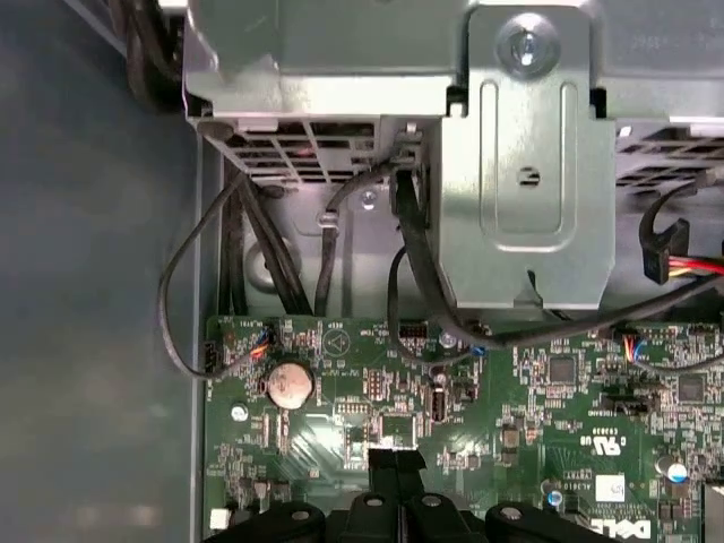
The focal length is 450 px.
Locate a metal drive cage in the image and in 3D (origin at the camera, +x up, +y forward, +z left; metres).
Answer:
[520,148], at (0.035, 0.122, -0.044)

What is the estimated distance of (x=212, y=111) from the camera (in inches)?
5.13

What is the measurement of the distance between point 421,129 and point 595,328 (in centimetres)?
12.2

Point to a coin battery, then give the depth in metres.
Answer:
[289, 386], 0.198 metres

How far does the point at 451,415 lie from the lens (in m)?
0.203

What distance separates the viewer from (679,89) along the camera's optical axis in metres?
0.125

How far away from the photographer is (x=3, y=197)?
9.0 cm

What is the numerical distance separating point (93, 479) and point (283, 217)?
136 millimetres

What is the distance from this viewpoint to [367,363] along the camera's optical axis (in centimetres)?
20.4

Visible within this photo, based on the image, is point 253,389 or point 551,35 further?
point 253,389

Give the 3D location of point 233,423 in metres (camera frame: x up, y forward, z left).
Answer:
(-0.067, 0.205, 0.059)

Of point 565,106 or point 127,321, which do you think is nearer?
point 565,106

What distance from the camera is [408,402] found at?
0.203 meters

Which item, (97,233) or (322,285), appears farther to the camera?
(322,285)

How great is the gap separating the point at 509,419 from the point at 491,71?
148 mm

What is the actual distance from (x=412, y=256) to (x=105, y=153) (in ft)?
0.310

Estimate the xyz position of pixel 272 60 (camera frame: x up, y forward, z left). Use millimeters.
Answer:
(62, 126, 26)

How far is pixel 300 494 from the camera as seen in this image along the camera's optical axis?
0.203 meters

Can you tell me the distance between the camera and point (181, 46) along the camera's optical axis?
0.425ft
